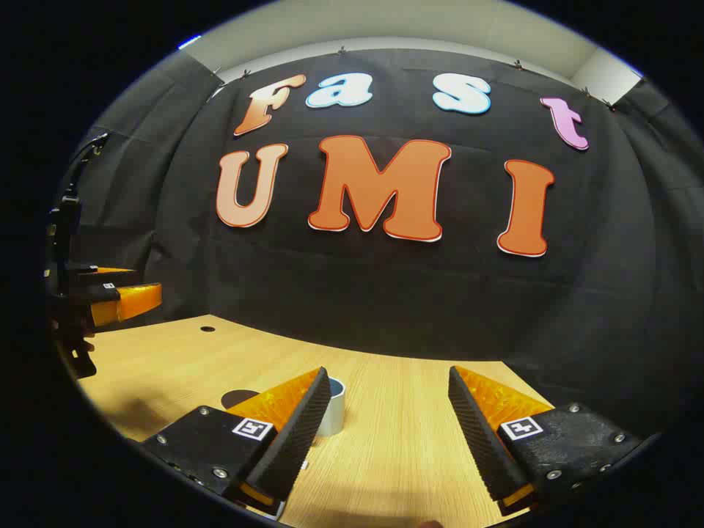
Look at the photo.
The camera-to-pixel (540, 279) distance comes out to 0.490 m.
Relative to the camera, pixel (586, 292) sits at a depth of 0.440 m.
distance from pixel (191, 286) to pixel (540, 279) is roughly 1.139 m
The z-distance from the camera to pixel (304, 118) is 0.618 m.
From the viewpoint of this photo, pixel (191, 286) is 0.769 m away.
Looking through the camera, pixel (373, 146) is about 0.569 m away.
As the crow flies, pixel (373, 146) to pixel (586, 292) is 0.756 m.
